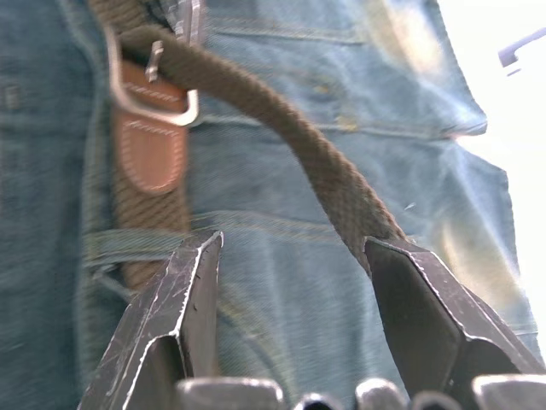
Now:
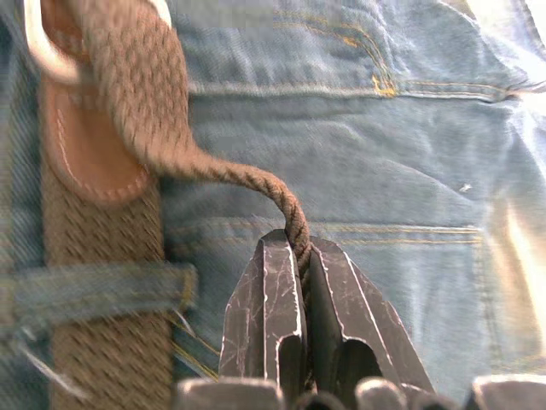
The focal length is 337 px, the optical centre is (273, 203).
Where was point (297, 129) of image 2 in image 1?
[281, 151]
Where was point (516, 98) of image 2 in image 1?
[449, 139]
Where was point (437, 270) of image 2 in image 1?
hidden
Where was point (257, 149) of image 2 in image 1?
[252, 164]
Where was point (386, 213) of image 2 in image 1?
hidden
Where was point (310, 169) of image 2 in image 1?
[290, 181]
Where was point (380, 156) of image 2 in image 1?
hidden
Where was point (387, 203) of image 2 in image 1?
hidden
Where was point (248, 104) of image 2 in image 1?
[247, 131]
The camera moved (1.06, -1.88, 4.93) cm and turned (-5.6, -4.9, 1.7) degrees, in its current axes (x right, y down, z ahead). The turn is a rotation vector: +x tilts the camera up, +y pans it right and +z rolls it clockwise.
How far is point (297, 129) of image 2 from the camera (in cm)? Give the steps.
In image 1: (281, 151)
Lens distortion: small
With the camera's turn undone = (281, 151) rotated by (5.6, 4.9, -1.7) degrees = (308, 116)
Disparity in y = 116 - 129 = -13 px
Pixels from centre = 116 - 203 = -87 px
Depth = (focal length * move down - pixels from centre * move ahead) / disparity = (337 * (-1.88) - (-87) * 4.93) / (-13) = (-633.56 - (-428.91)) / (-13) = -204.65 / (-13) = 15.7 cm
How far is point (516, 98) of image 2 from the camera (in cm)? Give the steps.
In image 1: (449, 139)
Lens distortion: small
With the camera's turn undone = (449, 139) rotated by (5.6, 4.9, -1.7) degrees = (490, 94)
Disparity in x = 490 - 516 = -26 px
Pixels from centre = 490 - 273 = 217 px
Depth = (focal length * move right - pixels from centre * move ahead) / disparity = (337 * 1.06 - 217 * 4.93) / (-26) = (357.22 - 1069.81) / (-26) = -712.59 / (-26) = 27.4 cm
